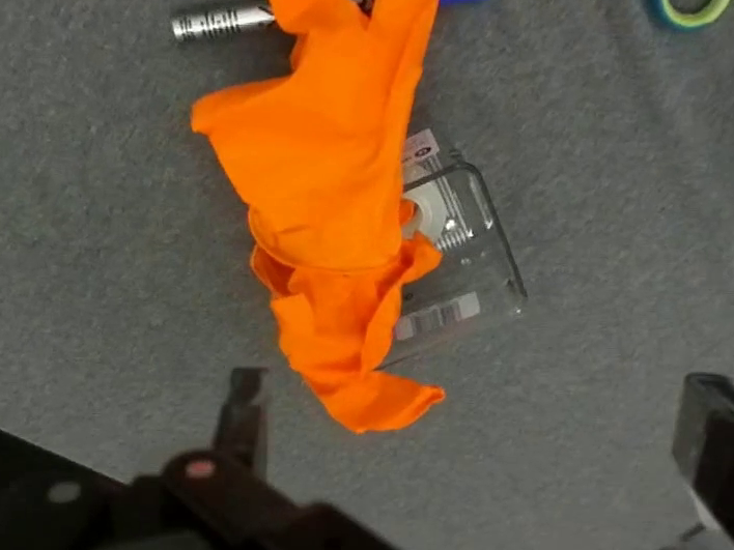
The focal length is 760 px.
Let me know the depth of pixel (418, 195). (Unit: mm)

Pixel (418, 195) sits about 439 mm away.

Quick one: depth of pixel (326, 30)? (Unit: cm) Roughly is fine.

It's about 35 cm away.

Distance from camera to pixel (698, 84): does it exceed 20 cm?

yes

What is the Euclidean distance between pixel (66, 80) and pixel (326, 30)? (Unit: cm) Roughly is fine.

About 16 cm apart.

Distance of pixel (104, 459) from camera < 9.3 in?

no

